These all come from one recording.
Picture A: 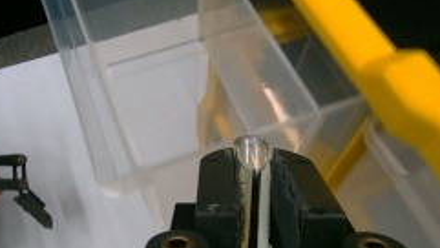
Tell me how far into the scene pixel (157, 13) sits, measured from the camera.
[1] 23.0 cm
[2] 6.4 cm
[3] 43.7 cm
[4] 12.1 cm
[1] 23.0 cm
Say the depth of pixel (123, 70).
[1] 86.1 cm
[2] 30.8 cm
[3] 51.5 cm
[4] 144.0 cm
[3] 51.5 cm
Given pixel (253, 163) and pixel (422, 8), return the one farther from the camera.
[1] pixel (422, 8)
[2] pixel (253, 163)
[1] pixel (422, 8)
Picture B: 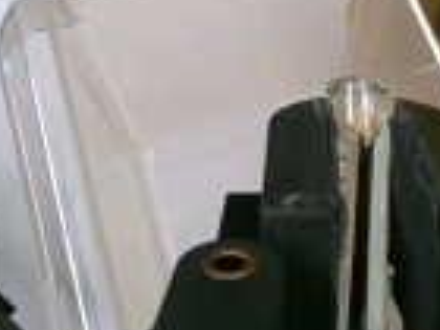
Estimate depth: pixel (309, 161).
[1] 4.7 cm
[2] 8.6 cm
[2] 8.6 cm
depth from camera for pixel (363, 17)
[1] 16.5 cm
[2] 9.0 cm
[1] 16.5 cm
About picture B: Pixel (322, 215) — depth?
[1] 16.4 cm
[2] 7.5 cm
[2] 7.5 cm
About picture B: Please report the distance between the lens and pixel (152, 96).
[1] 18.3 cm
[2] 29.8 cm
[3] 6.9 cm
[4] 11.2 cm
[1] 18.3 cm
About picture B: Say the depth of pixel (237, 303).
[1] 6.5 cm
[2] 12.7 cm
[1] 6.5 cm
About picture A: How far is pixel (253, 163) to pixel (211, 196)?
1.7 cm
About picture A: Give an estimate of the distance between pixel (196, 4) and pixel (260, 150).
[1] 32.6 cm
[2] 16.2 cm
[2] 16.2 cm
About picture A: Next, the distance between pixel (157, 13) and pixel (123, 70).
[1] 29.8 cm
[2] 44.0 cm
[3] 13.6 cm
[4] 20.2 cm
[1] 29.8 cm
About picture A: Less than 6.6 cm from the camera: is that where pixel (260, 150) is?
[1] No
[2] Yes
[1] No
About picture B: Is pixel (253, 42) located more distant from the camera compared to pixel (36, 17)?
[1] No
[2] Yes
[2] Yes
